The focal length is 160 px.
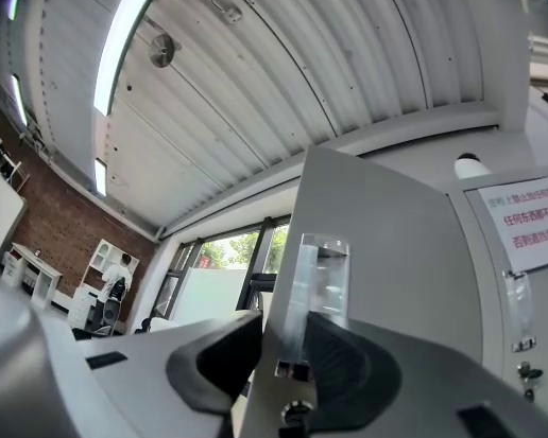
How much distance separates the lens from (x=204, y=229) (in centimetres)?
246.8

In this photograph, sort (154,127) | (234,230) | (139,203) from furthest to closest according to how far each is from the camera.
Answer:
(139,203)
(234,230)
(154,127)

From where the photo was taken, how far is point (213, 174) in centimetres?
185.8

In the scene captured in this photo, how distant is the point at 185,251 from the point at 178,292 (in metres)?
1.034

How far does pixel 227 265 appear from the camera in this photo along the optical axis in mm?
1903

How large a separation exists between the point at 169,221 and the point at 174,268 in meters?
1.067

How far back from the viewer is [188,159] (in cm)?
173.7

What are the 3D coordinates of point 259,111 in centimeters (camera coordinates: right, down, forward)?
(-12.2, -85.4, 117.2)

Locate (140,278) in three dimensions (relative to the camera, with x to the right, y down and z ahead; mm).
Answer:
(-3271, 1361, 3163)

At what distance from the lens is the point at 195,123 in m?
1.347

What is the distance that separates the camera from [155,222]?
3560mm

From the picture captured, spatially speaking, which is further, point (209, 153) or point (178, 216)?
point (178, 216)

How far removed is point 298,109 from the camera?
1.095 metres

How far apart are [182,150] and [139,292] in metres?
3.306

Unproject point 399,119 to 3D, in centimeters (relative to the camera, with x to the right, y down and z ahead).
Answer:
(86.0, -72.7, 85.4)

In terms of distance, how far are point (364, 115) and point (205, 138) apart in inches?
55.48

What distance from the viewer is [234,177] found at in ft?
6.028

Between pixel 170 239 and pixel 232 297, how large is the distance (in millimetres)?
2578

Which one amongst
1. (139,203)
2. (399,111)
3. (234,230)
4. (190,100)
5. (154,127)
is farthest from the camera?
(139,203)

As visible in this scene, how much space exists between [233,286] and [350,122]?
72.74 inches

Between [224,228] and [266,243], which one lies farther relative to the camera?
[224,228]

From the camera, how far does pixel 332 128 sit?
113.7 cm

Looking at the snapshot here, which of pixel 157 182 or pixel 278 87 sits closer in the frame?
pixel 278 87
